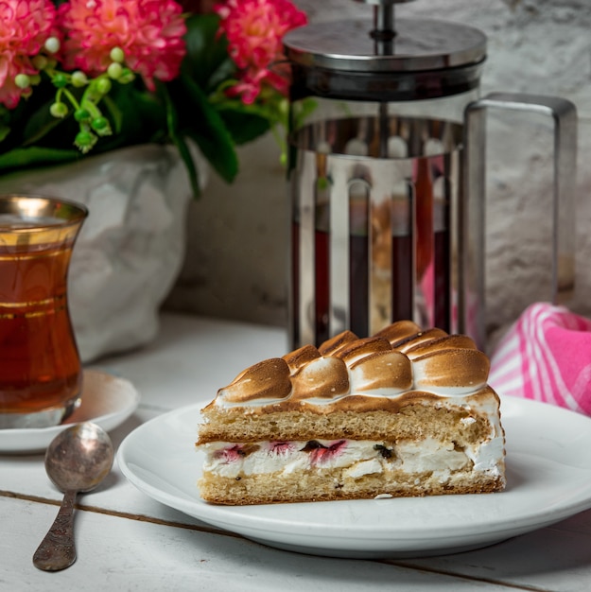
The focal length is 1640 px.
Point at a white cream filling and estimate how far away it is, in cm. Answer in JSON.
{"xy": [350, 459], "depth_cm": 63.2}
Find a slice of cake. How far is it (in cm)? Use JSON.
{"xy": [356, 424], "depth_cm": 62.8}
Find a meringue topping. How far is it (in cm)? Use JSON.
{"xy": [364, 370], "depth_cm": 63.2}
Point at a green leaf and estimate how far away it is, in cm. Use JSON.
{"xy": [181, 141], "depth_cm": 80.5}
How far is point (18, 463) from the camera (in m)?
0.70
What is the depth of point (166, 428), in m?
0.68
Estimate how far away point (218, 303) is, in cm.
96.4
